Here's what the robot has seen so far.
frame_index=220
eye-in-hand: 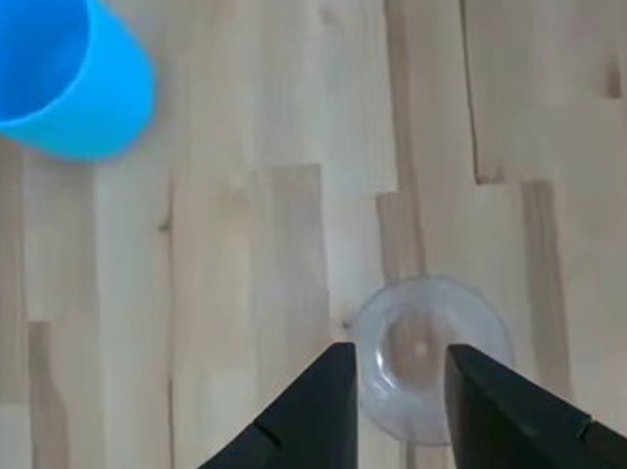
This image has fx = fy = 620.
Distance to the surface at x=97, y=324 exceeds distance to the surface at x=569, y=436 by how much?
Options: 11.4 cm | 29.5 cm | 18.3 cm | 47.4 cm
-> 29.5 cm
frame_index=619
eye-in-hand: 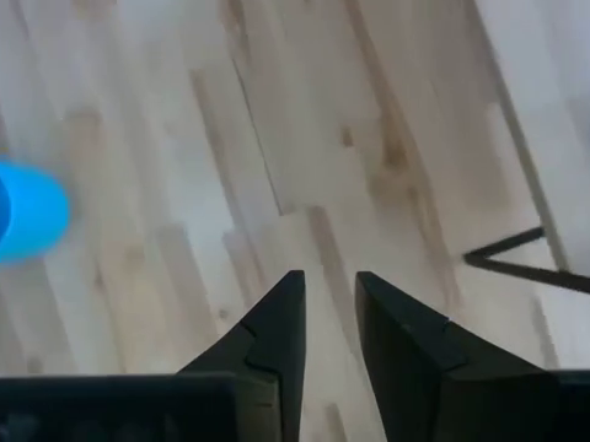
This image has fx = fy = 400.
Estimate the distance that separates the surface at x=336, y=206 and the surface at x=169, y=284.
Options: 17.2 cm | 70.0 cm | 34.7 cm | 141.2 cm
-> 17.2 cm
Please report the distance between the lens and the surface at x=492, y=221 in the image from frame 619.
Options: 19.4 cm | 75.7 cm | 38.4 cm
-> 38.4 cm
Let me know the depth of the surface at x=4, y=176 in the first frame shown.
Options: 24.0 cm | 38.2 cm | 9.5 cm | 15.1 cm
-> 38.2 cm
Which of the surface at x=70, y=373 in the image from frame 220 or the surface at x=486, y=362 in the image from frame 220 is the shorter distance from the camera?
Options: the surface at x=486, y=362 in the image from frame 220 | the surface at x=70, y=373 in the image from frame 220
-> the surface at x=486, y=362 in the image from frame 220
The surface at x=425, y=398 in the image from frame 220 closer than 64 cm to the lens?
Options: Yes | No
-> Yes
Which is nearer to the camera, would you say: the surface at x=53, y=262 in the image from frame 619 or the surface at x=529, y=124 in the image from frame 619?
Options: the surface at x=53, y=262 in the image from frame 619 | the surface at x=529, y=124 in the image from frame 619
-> the surface at x=529, y=124 in the image from frame 619
